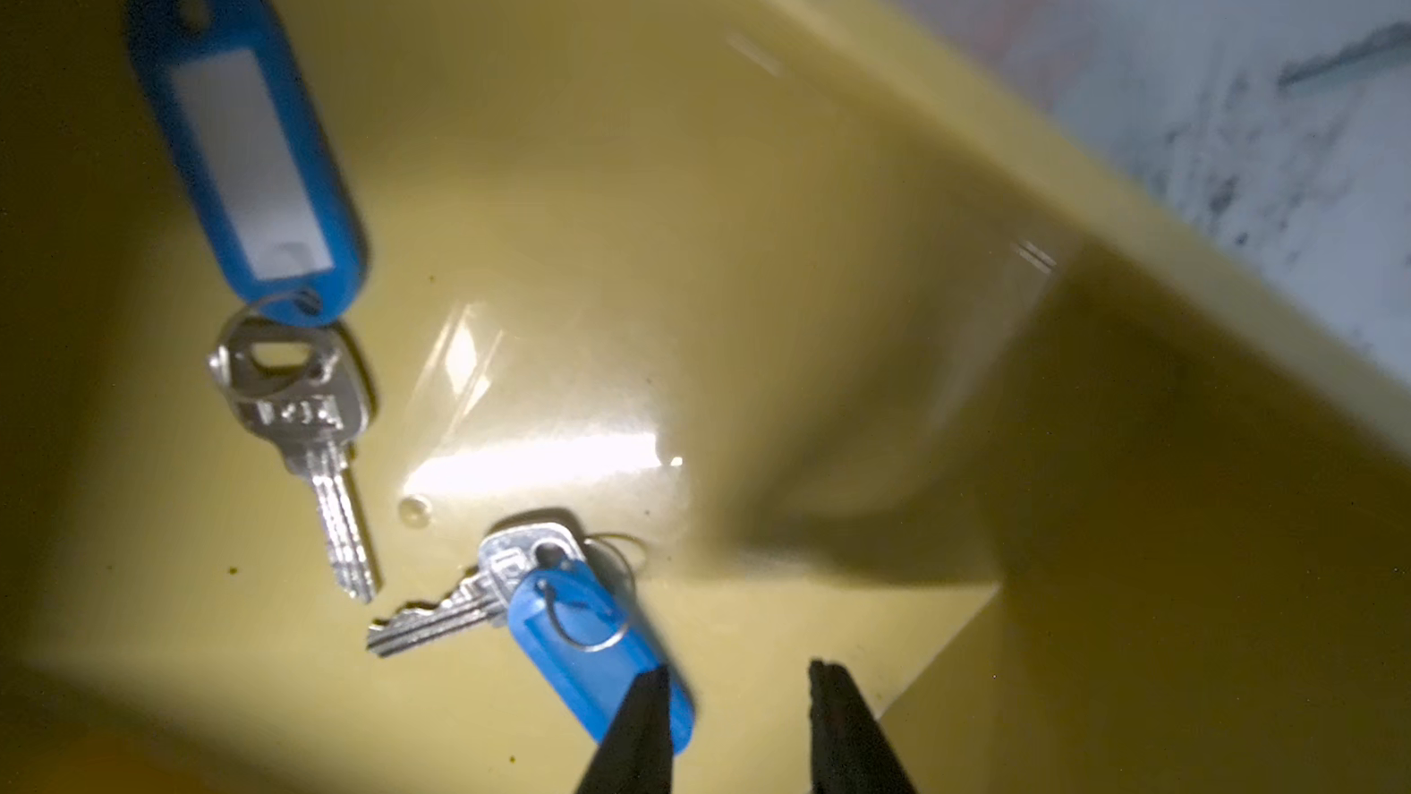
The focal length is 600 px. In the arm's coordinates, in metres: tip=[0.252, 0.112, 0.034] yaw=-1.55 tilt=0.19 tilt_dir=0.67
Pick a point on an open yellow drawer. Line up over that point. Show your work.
Open yellow drawer: at (788, 210)
Where the gripper would land: (743, 594)
Offset right in the image ≈ 0.006 m
Offset up in the image ≈ 0.068 m
Image right, in the arm's axes = (cos(yaw), sin(yaw)) = (cos(-1.55), sin(-1.55)) = (0.021, -1.000)
Image up, in the arm's axes = (-sin(yaw), cos(yaw)) = (1.000, 0.021)
Move = offset right × image right + offset up × image up = 0.006 × (0.021, -1.000) + 0.068 × (1.000, 0.021) = (0.068, -0.005) m
Goal = tip + move = (0.252, 0.112) + (0.068, -0.005) = (0.320, 0.107) m
Length of the move = √(0.068² + (-0.005)²) = 0.068 m
Already lined up (within 0.02 m)? 0.068 ≥ 0.02, so no
